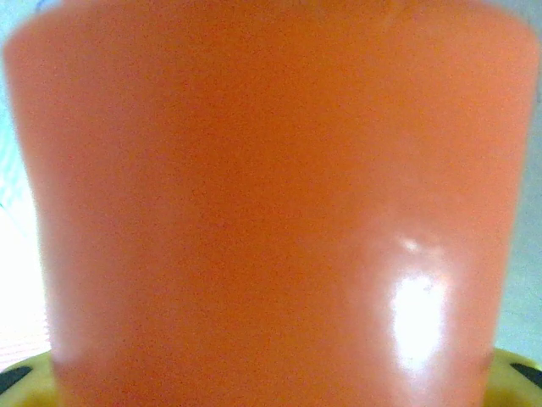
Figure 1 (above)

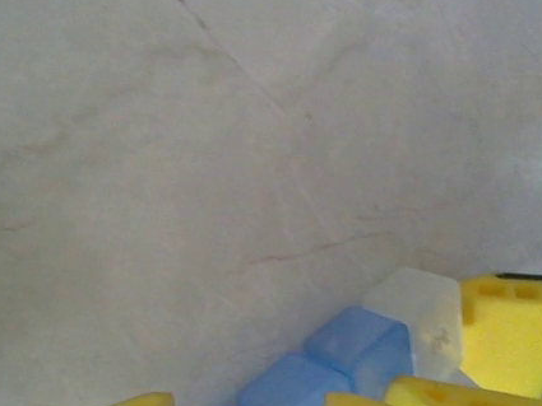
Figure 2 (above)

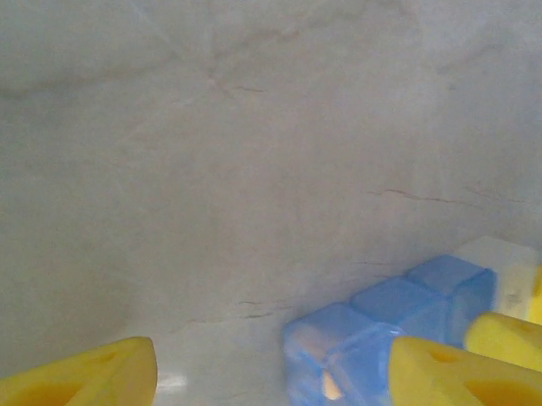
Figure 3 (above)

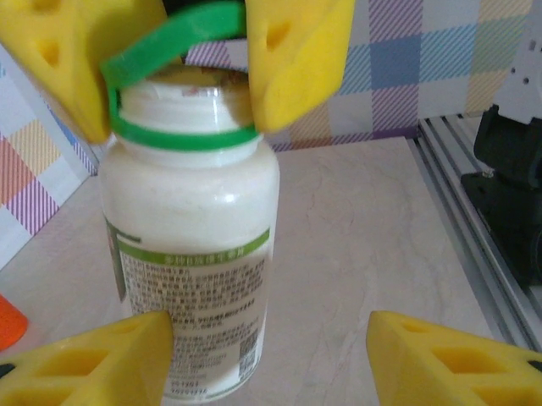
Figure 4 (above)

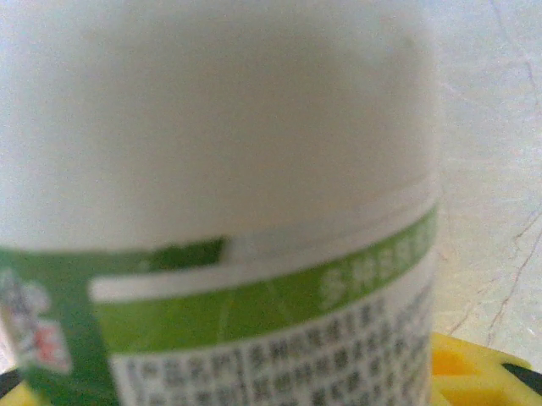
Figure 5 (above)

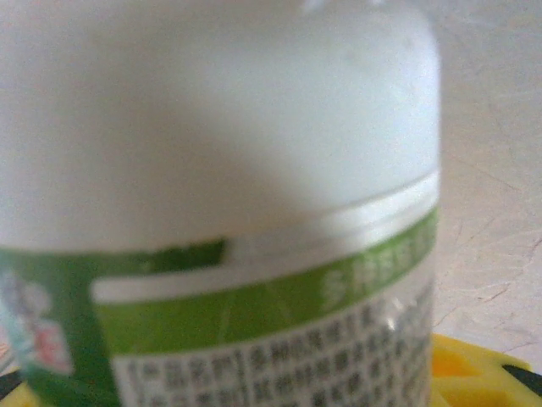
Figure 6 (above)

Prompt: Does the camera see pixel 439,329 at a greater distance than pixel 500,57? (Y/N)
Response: Y

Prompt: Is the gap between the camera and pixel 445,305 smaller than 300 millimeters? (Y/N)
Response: Y

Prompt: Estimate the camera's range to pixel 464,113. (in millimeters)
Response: Around 80 millimeters.

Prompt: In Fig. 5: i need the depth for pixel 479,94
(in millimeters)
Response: Somewhere near 73 millimeters.

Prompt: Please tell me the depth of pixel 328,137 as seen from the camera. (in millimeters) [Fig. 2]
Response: Pixel 328,137 sits about 154 millimeters away.

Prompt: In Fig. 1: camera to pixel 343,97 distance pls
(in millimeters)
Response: That's 49 millimeters.

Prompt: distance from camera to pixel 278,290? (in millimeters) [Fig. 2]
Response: Its depth is about 150 millimeters.

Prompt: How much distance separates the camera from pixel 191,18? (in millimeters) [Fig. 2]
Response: Pixel 191,18 sits about 118 millimeters away.

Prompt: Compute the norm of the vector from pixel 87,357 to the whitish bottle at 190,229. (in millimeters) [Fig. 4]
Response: Close to 33 millimeters.

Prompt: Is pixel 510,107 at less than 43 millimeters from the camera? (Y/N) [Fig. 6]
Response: N

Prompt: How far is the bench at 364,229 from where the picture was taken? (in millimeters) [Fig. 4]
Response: About 460 millimeters.

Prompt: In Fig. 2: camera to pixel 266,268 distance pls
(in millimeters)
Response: Around 145 millimeters.

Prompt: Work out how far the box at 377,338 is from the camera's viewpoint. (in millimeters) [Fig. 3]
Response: The camera is 121 millimeters from the box at 377,338.

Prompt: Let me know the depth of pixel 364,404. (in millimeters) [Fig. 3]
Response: Roughly 124 millimeters from the viewpoint.

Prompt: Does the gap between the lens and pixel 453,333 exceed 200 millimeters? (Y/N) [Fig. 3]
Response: N

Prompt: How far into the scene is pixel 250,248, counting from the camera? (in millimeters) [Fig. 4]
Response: That's 87 millimeters.

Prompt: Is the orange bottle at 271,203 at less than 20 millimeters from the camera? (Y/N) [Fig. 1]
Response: N

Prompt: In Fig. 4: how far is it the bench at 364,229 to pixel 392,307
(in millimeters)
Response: I get 127 millimeters.

